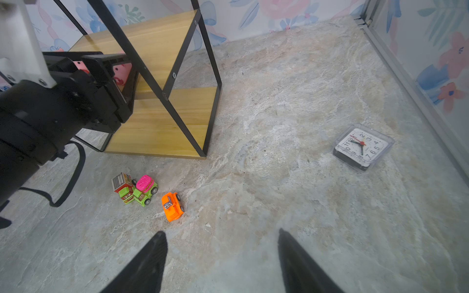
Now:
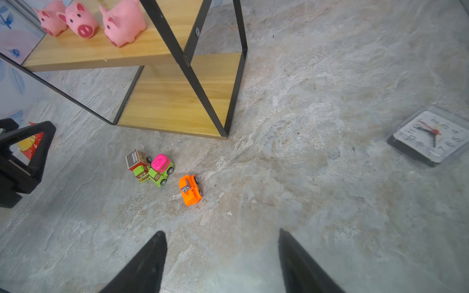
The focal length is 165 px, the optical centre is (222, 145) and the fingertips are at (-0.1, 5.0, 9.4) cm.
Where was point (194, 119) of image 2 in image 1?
[176, 143]
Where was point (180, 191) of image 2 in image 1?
[163, 208]
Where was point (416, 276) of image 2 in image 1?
[361, 262]
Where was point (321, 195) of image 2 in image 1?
[285, 202]
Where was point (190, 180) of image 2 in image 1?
[172, 196]
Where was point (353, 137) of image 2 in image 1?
[307, 151]
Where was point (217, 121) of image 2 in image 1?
[195, 143]
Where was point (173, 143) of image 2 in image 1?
[157, 165]
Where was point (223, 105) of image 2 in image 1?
[201, 130]
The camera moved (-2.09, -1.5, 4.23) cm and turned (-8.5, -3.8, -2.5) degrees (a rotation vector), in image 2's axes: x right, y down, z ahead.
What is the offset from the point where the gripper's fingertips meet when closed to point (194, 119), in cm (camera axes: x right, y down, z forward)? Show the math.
Same point in image 1: (176, 143)
Lens distortion: small
Corrected for the turn = (176, 143) rotated by (8.5, 3.8, 2.5) degrees = (188, 117)
Parallax in x = 188 - 194 = -6 px, too small to triangulate
Depth by eye ≈ 33.3 cm
Right of the camera ≈ -5.6 cm
Down from the camera ≈ -4.9 cm
Offset = (right, down, depth) - fingertips = (-5.6, -4.9, 33.3) - (-0.1, 5.0, 9.4) = (-5.5, -9.9, 23.9) cm
Between the fingers? no
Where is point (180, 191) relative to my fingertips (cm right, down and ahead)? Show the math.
Same point in image 1: (163, 208)
Lens distortion: small, but non-square pixels can throw off triangulation
Depth by eye ≈ 29.5 cm
Right of the camera ≈ -7.3 cm
Down from the camera ≈ 7.6 cm
Offset = (right, down, depth) - fingertips = (-7.3, 7.6, 29.5) - (-0.1, 5.0, 9.4) = (-7.2, 2.6, 20.1) cm
Between the fingers? no
